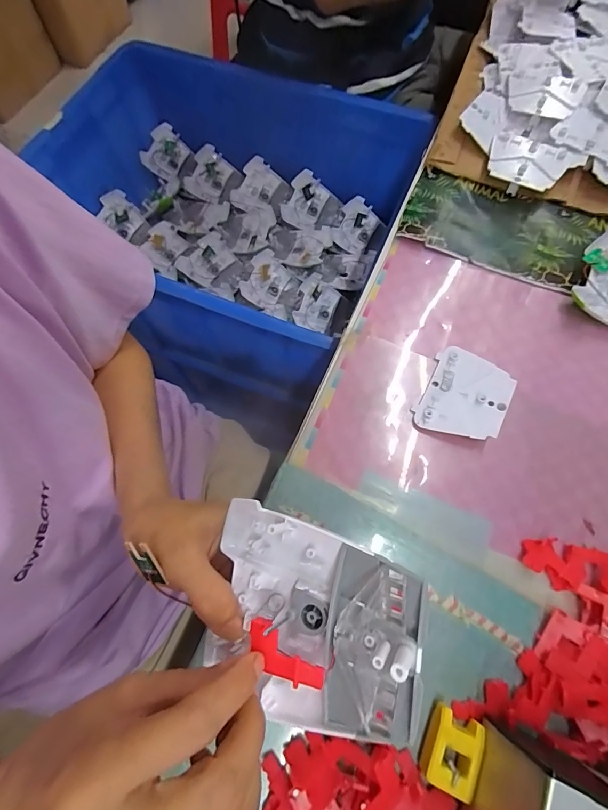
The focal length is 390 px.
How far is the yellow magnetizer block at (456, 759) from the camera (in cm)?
24.8
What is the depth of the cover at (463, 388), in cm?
33.5
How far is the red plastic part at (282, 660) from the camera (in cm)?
18.2
